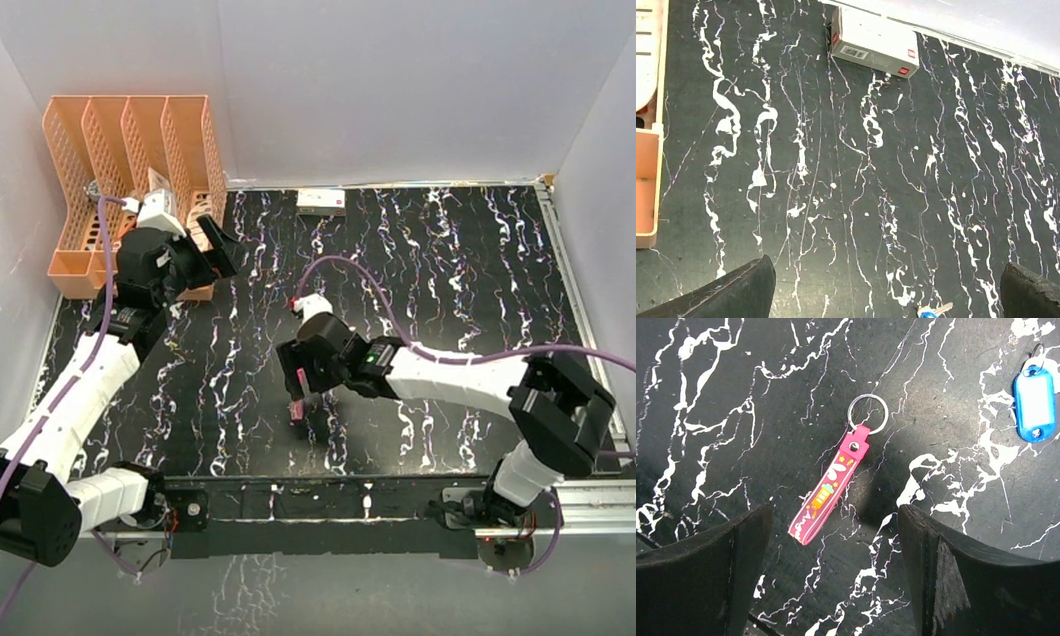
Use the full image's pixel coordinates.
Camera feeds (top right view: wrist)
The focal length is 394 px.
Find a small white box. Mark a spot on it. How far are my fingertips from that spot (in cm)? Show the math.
Where the fingertips would meet: at (884, 266), depth ≈ 14.9 cm
Small white box: at (874, 44), depth ≈ 48.1 cm
Ahead = object depth - fingertip depth = 48.1 - 14.9 = 33.2 cm
Right of the fingertips ≈ -1.7 cm
Down from the fingertips ≈ -23.1 cm
Distance = sqrt(ahead^2 + right^2 + down^2) = sqrt(33.2^2 + (-1.7)^2 + (-23.1)^2) = 40.5 cm
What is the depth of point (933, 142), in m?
0.53
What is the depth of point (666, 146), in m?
0.35
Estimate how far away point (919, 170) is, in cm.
50.2
